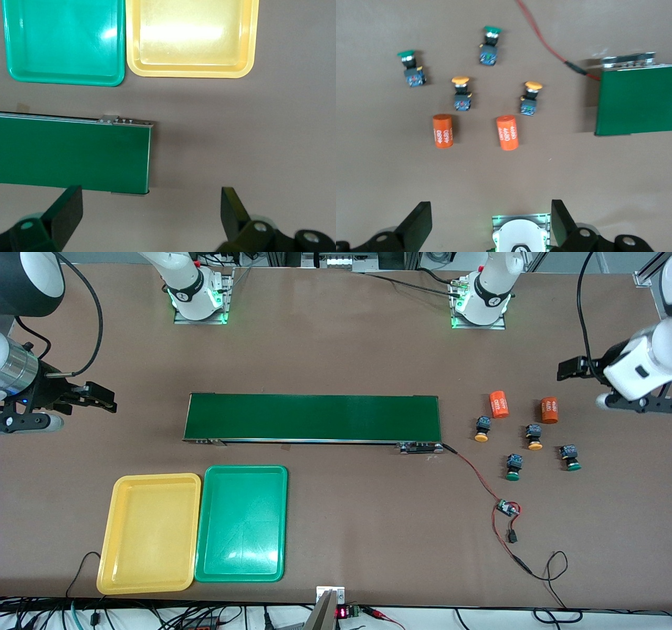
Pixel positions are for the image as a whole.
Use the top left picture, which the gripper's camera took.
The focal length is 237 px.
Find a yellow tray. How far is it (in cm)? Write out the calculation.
Pixel: (193, 14)
Edge pixels: (126, 18), (257, 18)
Apparent span = 257 − 126 = 131 px
Real span ≈ 26.4 cm
Depth = focal length × real span / apparent span = 237 × 26.4 / 131 = 47.8 cm
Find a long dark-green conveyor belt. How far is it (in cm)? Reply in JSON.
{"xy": [58, 151], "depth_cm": 49.1}
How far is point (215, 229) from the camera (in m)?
0.60
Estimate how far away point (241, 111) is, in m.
0.54
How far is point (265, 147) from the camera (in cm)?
55.4
